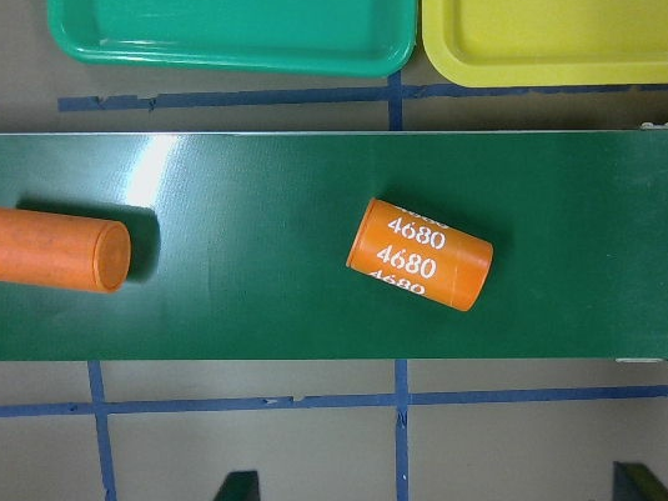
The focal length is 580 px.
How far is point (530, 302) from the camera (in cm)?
38.2
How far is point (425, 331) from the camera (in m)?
0.39
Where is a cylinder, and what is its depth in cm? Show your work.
Location: (430, 259)
Edge pixels: (359, 231), (483, 280)
Span in the image = √((483 - 359)² + (280 - 231)²) = 133 px
True span ≈ 8.1 cm
Depth = focal length · true span / span in the image = 580 · 8.1 / 133 = 35.3 cm
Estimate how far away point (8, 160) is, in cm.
37.0
